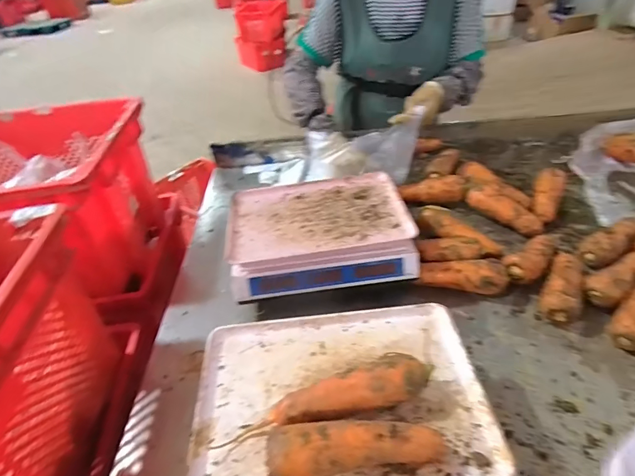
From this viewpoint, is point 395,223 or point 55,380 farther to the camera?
point 395,223

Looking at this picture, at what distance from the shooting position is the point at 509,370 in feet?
2.006

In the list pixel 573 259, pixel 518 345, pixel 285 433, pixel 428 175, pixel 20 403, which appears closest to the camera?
pixel 285 433

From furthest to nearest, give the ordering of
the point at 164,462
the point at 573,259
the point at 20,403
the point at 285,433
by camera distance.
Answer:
the point at 573,259 > the point at 164,462 > the point at 20,403 > the point at 285,433

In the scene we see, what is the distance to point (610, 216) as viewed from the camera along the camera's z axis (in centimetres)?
88.6

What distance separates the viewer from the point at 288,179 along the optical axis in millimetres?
1114

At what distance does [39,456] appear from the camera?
516 millimetres

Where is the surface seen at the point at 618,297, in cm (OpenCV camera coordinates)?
(50.3, 10.0, 65.3)

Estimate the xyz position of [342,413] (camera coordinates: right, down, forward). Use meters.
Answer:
(0.028, 0.194, 0.431)

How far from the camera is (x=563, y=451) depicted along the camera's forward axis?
1.685 ft

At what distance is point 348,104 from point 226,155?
413 mm

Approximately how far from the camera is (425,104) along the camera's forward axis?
3.052 feet

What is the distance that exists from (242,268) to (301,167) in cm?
56.2

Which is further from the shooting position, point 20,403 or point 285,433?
point 20,403

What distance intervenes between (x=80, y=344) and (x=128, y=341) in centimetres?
12.7

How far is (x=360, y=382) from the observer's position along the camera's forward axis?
1.417 feet

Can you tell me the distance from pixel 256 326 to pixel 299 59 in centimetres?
79.6

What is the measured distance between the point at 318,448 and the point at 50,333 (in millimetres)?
428

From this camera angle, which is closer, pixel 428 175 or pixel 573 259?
pixel 573 259

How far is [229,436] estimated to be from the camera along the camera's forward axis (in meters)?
0.440

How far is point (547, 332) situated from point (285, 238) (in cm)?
48.2

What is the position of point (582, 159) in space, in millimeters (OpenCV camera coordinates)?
(702, -207, 1036)

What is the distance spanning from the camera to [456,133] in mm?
1290
